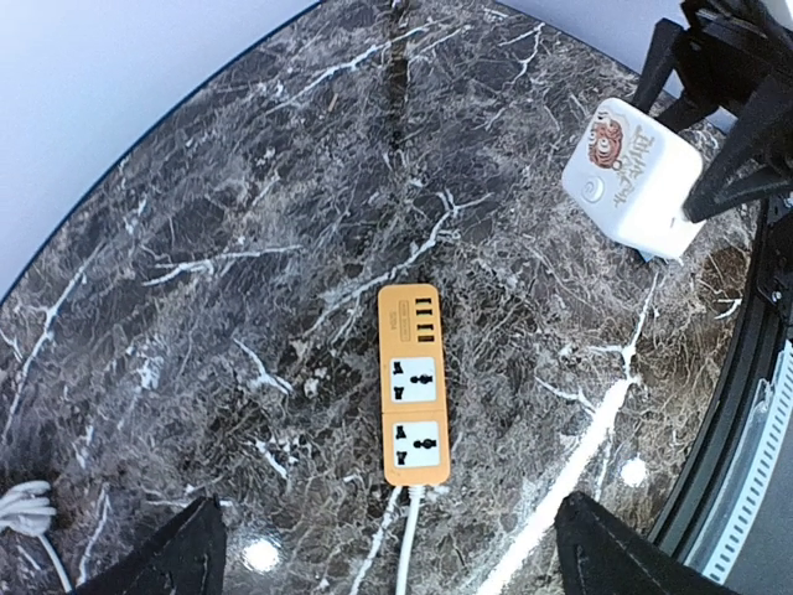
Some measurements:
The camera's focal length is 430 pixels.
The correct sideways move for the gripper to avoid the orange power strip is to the left.
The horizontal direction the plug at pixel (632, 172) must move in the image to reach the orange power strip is left.
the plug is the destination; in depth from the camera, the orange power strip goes closer
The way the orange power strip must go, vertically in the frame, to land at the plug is up.
